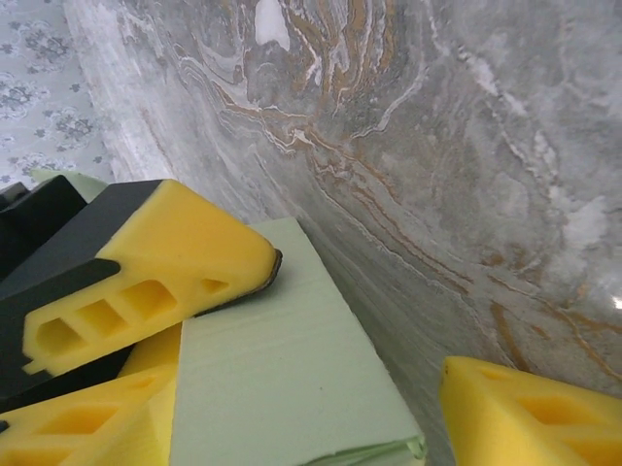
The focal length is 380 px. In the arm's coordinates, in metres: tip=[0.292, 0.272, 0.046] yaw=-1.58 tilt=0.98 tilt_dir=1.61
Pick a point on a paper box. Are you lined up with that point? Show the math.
Paper box: pixel (283, 369)
Where the gripper would land if lowered straight down: (411, 323)
Error right in the picture: about 0.006 m (measured in the arm's xy plane; from this camera angle, the point appears left of the landing spot)
Error up in the picture: about 0.015 m (measured in the arm's xy plane; from this camera angle, the point appears below the landing spot)
Picture right, in the arm's axes = (cos(yaw), sin(yaw)) = (cos(-1.58), sin(-1.58)) = (-0.009, -1.000)
Picture up, in the arm's axes = (-sin(yaw), cos(yaw)) = (1.000, -0.009)
Move = error right * picture right + error up * picture up = 0.006 * (-0.009, -1.000) + 0.015 * (1.000, -0.009) = (0.015, -0.006) m
Goal = tip + move = (0.292, 0.272) + (0.015, -0.006) = (0.307, 0.266) m
Distance to move = sqrt(0.015^2 + (-0.006)^2) = 0.016 m
Lined up (within 0.02 m)? 0.016 < 0.02, so yes
